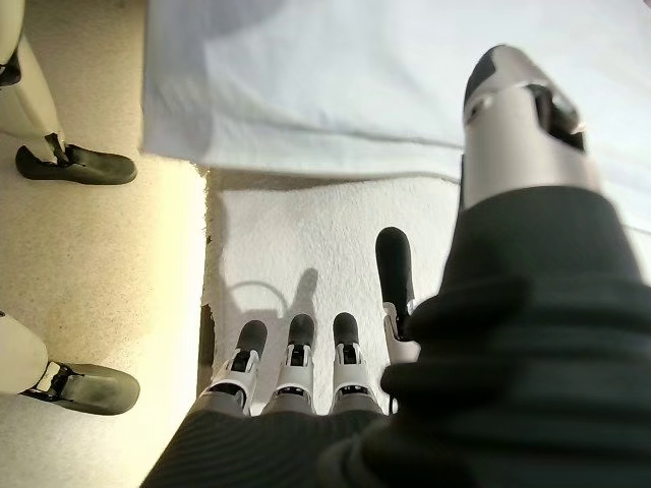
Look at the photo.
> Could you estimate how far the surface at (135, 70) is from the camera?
27.3 inches
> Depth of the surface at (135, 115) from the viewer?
26.1 inches
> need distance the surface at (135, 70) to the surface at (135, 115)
4.6 inches
